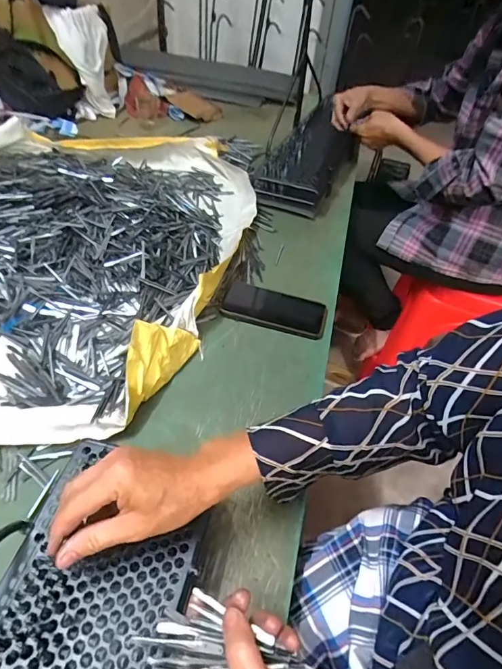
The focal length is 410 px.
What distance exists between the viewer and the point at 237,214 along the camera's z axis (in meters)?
0.817

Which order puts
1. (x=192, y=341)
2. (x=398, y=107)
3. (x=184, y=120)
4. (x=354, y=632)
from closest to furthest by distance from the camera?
(x=354, y=632), (x=192, y=341), (x=398, y=107), (x=184, y=120)

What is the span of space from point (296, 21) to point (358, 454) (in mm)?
2327

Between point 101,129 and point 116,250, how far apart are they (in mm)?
663

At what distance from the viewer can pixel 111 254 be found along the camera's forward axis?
66.6 cm

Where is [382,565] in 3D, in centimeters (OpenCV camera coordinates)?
(13.2, 23.1, 42.5)

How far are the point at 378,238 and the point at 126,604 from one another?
2.812 feet

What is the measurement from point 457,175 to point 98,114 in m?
0.997

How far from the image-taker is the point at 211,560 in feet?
1.364

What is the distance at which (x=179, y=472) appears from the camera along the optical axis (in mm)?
332

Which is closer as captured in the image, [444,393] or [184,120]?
[444,393]

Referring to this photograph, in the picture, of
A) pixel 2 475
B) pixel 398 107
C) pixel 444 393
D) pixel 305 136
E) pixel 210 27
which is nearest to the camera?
pixel 444 393

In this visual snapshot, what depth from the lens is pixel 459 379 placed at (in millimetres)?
324

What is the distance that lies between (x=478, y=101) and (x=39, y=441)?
0.903 m

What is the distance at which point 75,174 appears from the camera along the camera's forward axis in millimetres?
746

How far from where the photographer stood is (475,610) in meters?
0.284

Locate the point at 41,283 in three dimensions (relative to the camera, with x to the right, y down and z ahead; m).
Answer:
(-0.325, -0.079, 0.617)

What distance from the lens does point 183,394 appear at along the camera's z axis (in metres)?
0.541

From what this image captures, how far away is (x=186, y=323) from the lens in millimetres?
577

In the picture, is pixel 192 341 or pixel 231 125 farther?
pixel 231 125

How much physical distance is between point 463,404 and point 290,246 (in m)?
0.543

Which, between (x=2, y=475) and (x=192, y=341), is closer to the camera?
(x=2, y=475)

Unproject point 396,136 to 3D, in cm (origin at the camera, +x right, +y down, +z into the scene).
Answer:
(32.2, -43.9, 88.5)
